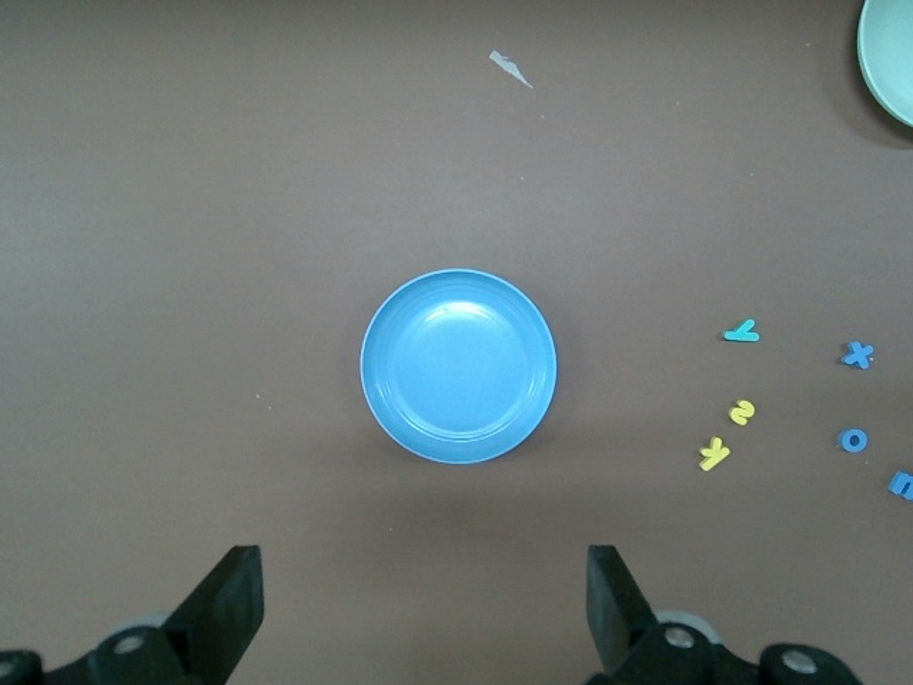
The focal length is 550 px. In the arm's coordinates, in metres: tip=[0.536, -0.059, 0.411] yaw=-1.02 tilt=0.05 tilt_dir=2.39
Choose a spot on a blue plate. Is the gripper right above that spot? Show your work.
Blue plate: at (458, 367)
Going straight down, the gripper lands at: (472, 368)
Offset right in the image ≈ -0.014 m
Offset up in the image ≈ 0.002 m
Image right, in the arm's axes = (cos(yaw), sin(yaw)) = (cos(-1.02), sin(-1.02)) = (0.523, -0.852)
Image up, in the arm's axes = (-sin(yaw), cos(yaw)) = (0.852, 0.523)
Move = offset right · image right + offset up · image up = -0.014 · (0.523, -0.852) + 0.002 · (0.852, 0.523) = (-0.006, 0.013) m
New position = tip + move = (0.536, -0.059) + (-0.006, 0.013) = (0.530, -0.046) m
Length of the move = √((-0.006)² + 0.013²) = 0.014 m
Lined up (within 0.02 m)? 0.014 < 0.02, so yes
